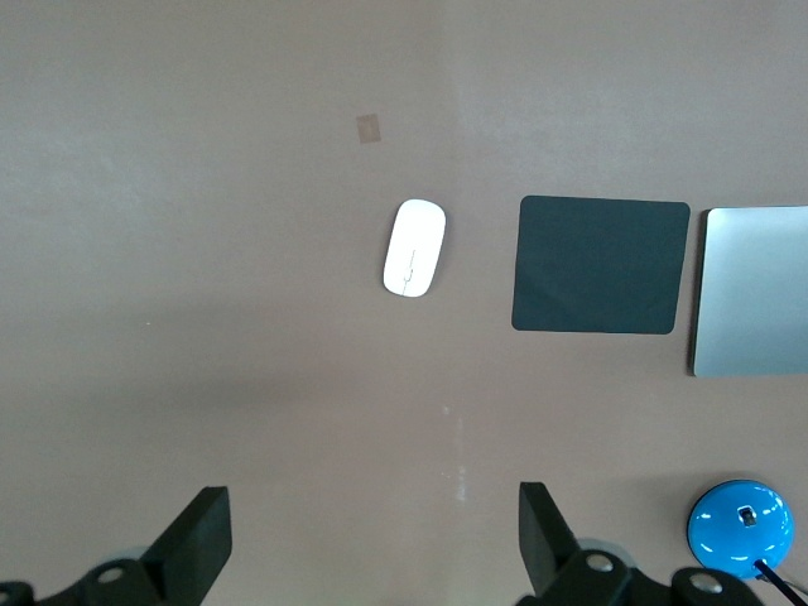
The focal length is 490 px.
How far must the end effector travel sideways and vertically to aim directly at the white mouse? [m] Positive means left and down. -0.023, -0.121
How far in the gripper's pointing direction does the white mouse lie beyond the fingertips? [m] 0.410
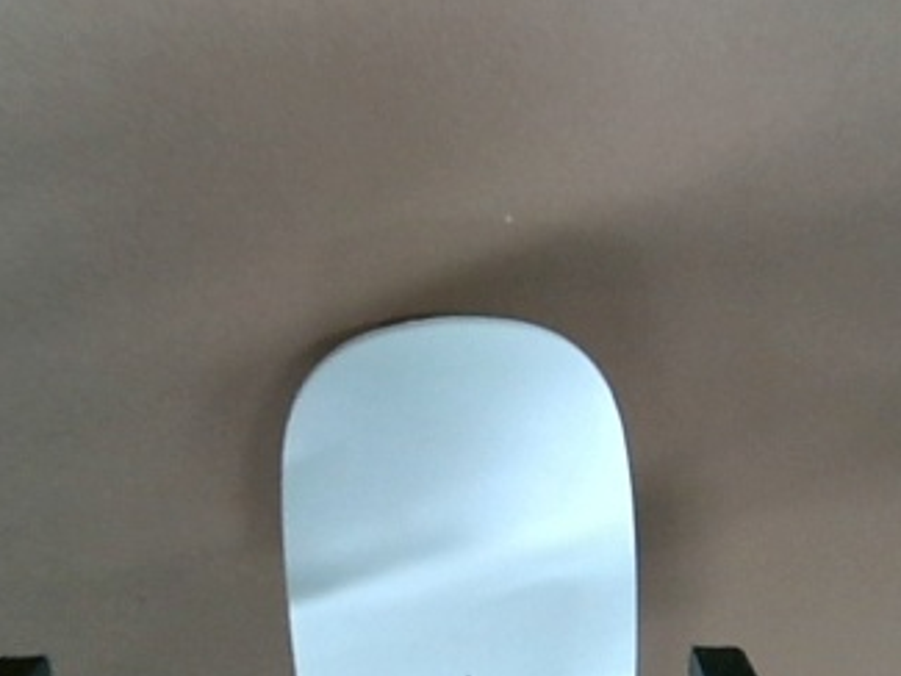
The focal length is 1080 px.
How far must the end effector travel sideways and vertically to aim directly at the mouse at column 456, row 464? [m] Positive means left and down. -0.012, -0.028
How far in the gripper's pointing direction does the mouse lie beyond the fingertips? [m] 0.016
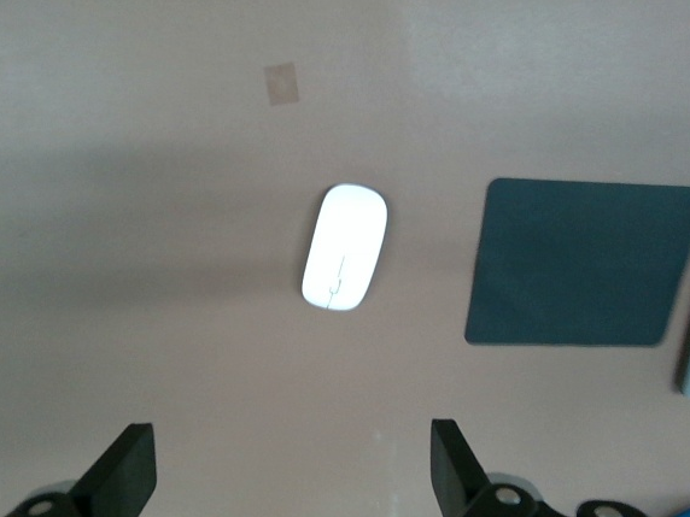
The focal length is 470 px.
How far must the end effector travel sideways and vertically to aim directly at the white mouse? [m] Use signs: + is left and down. -0.029, -0.048
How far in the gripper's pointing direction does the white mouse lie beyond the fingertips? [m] 0.243
